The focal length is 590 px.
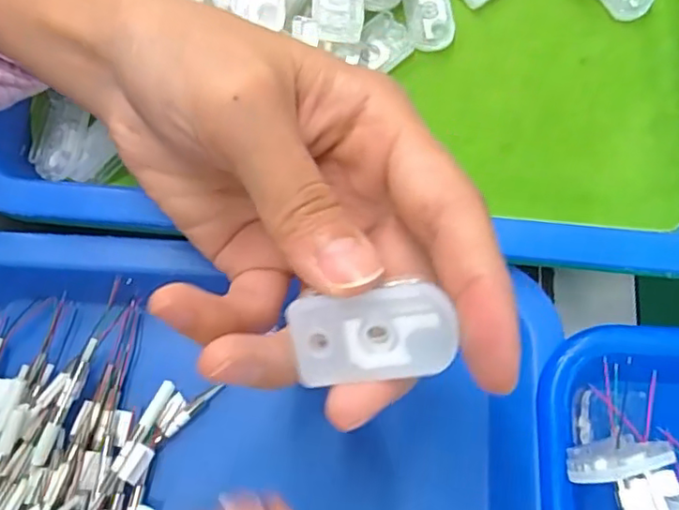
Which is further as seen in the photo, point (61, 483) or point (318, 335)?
point (61, 483)

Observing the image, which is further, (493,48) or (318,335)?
(493,48)

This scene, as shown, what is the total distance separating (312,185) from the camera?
5.33 inches

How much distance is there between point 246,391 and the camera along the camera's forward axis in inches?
9.93

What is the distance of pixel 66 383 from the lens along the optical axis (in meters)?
0.234

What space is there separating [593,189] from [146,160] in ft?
0.603

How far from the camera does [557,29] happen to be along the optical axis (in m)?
0.271

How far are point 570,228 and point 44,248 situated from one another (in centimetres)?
20.9

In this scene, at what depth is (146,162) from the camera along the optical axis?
172 mm

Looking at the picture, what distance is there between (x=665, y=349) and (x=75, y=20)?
0.229 metres

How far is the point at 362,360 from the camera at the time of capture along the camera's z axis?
0.133m

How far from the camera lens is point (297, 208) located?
134 mm

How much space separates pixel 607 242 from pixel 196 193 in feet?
0.502

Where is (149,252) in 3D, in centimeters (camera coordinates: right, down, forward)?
(-7.7, -0.1, 23.8)

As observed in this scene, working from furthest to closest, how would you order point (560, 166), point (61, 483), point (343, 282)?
1. point (560, 166)
2. point (61, 483)
3. point (343, 282)

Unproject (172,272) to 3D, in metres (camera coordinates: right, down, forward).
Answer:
(-0.068, 0.007, 0.237)

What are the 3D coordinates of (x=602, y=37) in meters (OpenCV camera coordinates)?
(0.122, -0.101, 0.272)

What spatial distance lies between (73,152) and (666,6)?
27.6 cm

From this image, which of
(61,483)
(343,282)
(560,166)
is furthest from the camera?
(560,166)

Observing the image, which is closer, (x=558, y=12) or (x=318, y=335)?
(x=318, y=335)

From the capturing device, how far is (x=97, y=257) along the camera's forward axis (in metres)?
0.238

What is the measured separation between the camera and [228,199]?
0.171 meters

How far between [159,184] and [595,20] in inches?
8.54
